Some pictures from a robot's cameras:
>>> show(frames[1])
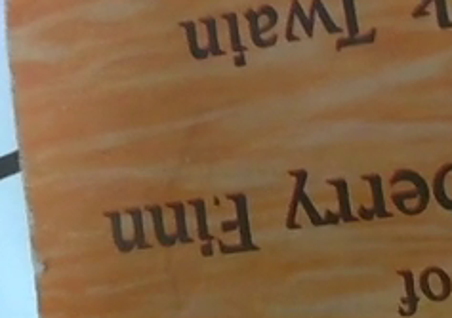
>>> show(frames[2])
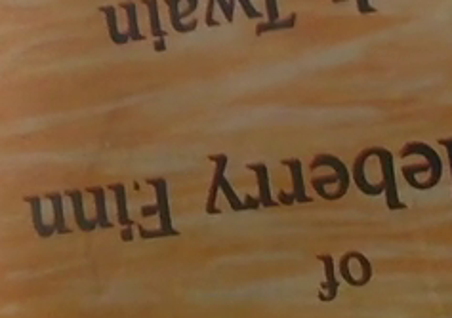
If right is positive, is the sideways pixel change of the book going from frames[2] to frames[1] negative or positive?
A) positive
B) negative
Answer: A)
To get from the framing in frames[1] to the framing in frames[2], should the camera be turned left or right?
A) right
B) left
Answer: A)
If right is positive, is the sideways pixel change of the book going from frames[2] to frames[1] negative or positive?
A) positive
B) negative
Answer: A)
